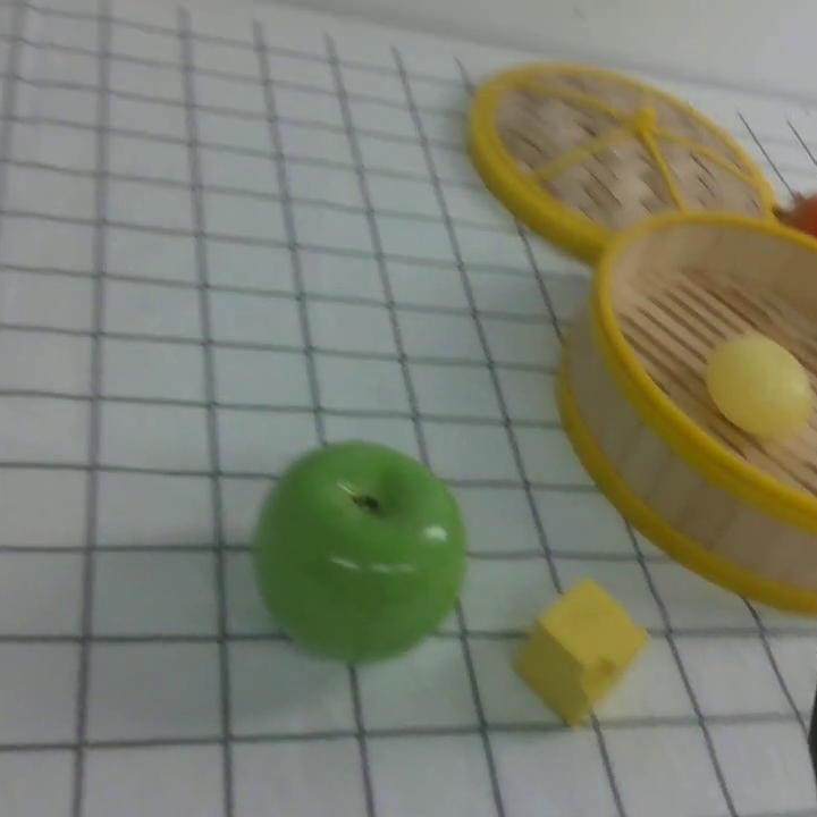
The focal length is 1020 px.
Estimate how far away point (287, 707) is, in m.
0.38
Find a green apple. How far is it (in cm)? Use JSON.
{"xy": [360, 525], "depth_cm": 36.0}
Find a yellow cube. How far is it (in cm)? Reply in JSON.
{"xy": [587, 639], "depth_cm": 40.0}
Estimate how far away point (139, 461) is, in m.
0.44
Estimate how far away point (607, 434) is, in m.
0.50
